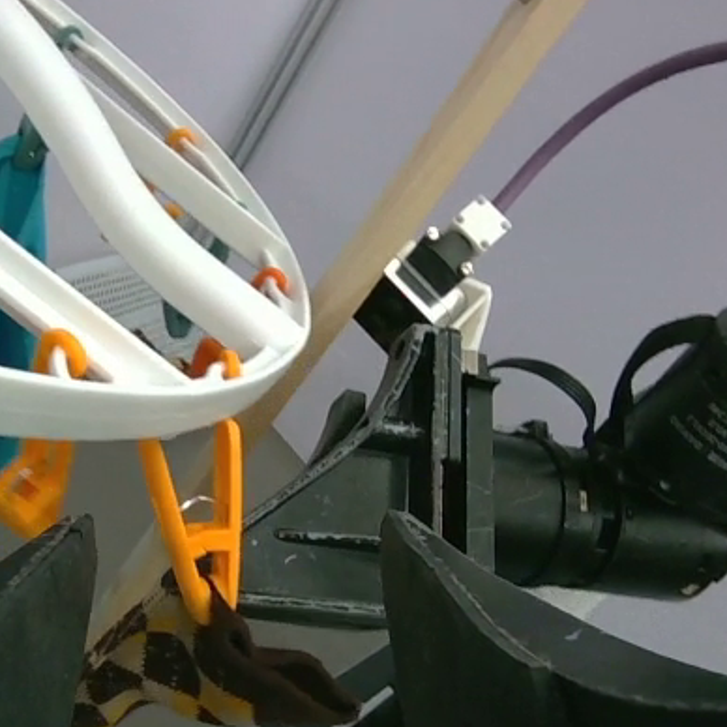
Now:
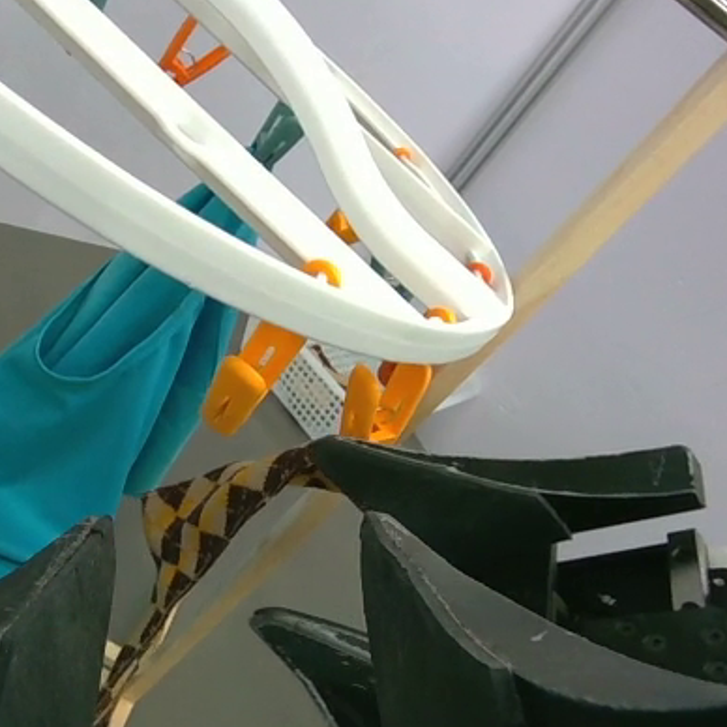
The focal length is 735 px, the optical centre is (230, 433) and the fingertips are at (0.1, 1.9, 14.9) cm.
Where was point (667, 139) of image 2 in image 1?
[472, 102]
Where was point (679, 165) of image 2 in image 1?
[486, 129]
